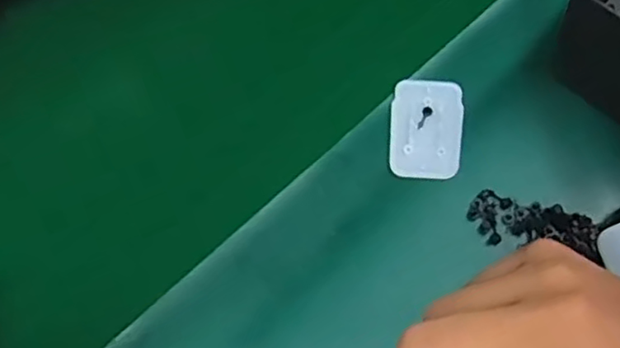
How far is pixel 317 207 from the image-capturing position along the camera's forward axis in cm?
38.8

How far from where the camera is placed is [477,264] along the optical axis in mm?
363

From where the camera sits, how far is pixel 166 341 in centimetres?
37.5

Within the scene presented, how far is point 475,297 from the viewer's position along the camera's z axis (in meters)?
0.226

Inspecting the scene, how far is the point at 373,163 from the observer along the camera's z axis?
0.393 m

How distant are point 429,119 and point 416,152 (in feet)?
0.082

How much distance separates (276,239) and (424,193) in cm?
9.1

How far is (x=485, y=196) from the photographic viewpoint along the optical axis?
0.373m

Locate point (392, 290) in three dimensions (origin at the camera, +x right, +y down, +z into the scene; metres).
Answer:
(0.049, 0.066, 0.367)

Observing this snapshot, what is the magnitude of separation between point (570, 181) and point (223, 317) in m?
0.218

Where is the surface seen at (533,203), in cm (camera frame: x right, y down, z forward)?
(13.4, 1.8, 36.8)

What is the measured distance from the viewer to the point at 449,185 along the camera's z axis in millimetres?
381

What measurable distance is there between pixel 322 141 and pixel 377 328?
0.166 m

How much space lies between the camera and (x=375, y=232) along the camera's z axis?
378mm

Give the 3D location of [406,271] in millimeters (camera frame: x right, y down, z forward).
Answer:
(57, 56, 369)

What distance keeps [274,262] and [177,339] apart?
64 mm

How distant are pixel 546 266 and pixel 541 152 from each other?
0.602ft

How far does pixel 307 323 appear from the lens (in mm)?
364
